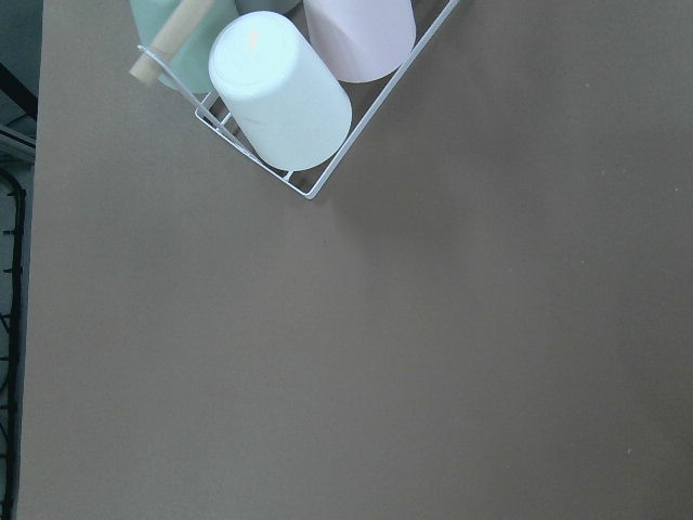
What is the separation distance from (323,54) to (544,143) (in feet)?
0.643

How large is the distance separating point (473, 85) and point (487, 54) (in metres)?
0.029

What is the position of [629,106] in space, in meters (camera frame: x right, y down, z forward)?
(0.228, -0.126, 0.405)

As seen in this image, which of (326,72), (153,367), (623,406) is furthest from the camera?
(153,367)

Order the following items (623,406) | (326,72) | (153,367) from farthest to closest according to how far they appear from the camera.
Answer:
(153,367)
(623,406)
(326,72)

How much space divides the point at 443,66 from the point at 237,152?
19.5cm

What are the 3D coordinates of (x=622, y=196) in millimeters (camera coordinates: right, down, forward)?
(218, -53, 398)

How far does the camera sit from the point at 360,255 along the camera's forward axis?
426 mm

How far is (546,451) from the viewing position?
0.386 metres

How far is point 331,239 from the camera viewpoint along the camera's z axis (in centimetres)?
43.1

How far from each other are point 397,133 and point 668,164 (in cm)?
21.5

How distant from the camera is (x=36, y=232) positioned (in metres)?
0.476

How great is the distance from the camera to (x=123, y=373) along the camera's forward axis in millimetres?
446

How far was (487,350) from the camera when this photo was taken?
1.316 ft

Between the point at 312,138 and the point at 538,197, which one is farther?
the point at 538,197

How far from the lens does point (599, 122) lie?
0.407 meters

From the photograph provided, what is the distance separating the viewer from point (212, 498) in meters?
0.422

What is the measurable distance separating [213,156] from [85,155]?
0.130 metres

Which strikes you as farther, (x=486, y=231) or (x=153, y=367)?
(x=153, y=367)

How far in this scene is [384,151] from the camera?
1.419ft

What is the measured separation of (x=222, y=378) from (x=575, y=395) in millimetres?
286

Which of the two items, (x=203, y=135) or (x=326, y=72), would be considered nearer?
(x=326, y=72)

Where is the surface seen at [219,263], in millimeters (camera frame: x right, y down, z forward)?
(-113, 1, 444)
